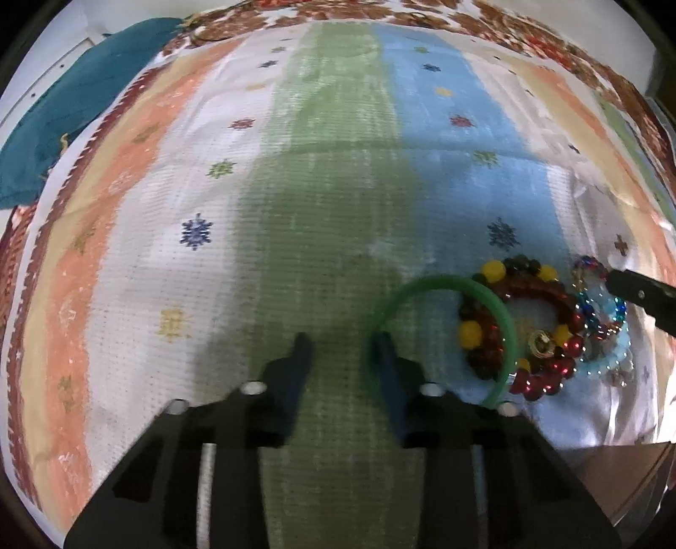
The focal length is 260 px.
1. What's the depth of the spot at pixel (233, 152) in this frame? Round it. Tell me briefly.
In camera coordinates, the spot at pixel (233, 152) has a depth of 0.17 meters.
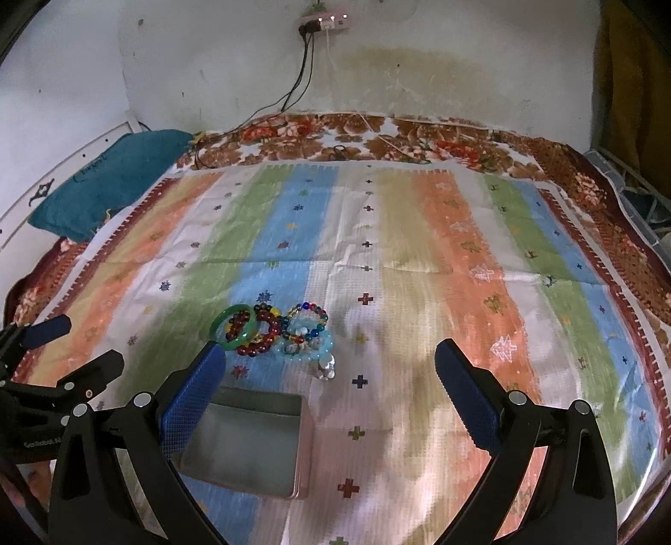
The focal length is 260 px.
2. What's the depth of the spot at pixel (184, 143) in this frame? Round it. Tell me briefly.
In camera coordinates, the spot at pixel (184, 143) has a depth of 0.82 meters.
